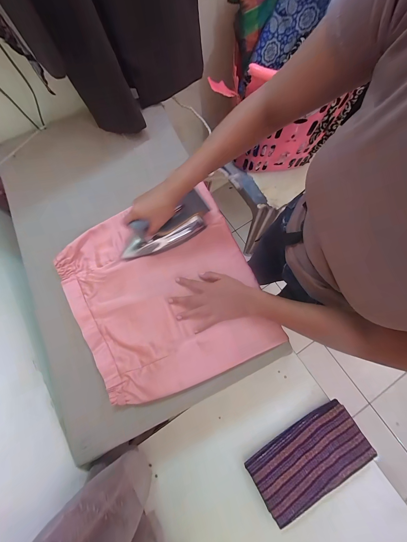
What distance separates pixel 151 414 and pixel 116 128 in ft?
2.618

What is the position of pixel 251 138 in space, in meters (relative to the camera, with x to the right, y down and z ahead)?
(0.081, -0.222, 0.370)

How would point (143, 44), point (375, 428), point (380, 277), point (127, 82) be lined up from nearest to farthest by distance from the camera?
point (380, 277) < point (143, 44) < point (127, 82) < point (375, 428)

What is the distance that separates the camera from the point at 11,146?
2.069 ft

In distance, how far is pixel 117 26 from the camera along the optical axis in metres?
0.486

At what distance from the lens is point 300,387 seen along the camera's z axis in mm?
572

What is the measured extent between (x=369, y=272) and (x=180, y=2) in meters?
0.697

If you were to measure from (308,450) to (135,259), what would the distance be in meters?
0.598

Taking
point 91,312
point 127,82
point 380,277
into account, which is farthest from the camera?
point 127,82

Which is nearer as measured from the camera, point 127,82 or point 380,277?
point 380,277

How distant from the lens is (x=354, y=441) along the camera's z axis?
508 mm

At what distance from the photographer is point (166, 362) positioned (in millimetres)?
445

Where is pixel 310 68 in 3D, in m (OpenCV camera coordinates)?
(0.135, -0.255, 0.279)

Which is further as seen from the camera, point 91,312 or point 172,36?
point 172,36

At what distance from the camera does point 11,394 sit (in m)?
0.402

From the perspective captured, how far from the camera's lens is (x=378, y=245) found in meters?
0.311

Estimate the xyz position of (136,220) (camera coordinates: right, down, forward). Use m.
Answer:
(-0.132, -0.099, 0.436)

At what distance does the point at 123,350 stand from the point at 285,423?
440mm

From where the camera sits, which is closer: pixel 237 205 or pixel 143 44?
pixel 143 44

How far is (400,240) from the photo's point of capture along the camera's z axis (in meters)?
0.300

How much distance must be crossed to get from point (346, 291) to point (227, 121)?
1.067 ft

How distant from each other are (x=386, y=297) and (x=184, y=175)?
35.5 centimetres

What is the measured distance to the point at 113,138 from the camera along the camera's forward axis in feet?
1.957
